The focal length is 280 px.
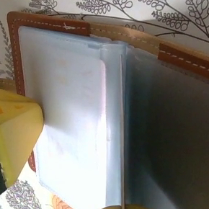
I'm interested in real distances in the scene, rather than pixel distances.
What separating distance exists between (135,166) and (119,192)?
0.046ft

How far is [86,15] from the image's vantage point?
0.12m

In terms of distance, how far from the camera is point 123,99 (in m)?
0.11

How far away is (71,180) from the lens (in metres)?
0.15

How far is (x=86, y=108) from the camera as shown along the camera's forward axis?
0.13m

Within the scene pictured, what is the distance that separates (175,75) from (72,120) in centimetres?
6.0

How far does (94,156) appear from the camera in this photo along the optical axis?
0.433 ft

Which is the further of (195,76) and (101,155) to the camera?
(101,155)

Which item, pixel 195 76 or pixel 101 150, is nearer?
pixel 195 76

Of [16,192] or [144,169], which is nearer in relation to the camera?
[144,169]

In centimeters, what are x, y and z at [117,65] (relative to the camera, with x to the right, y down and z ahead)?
(0.5, -1.5, 10.9)

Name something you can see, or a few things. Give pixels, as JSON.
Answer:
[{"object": "thin clear sleeve leaf", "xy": [122, 126]}]

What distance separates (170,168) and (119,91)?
36 mm

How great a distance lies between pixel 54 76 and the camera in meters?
0.14

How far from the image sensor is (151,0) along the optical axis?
0.10m

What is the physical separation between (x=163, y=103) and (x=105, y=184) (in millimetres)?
53

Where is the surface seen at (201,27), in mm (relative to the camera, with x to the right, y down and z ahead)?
(33, -26, 94)

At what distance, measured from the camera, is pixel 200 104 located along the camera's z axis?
3.54 inches
